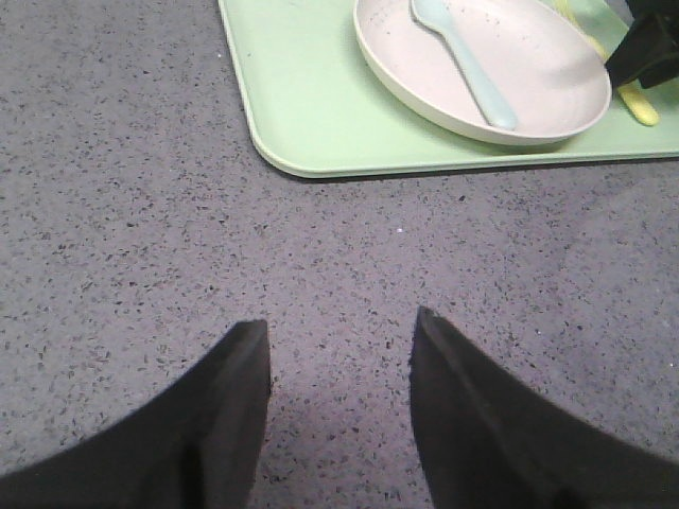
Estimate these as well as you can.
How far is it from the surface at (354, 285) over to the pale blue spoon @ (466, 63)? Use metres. They're about 0.216 metres apart.
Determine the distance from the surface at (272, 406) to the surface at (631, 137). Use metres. Best guess: 0.343 metres.
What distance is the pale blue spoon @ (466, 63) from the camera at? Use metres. Depth: 0.394 metres.
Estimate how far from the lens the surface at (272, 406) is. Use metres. Roughly 0.226 metres from the viewpoint.
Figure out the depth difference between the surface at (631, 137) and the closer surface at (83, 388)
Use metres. 0.190 metres behind.
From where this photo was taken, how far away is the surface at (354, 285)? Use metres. Roughly 0.271 metres.
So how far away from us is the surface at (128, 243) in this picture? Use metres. 0.256 metres.
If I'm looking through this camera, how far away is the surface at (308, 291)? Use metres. Maybe 0.263 metres.
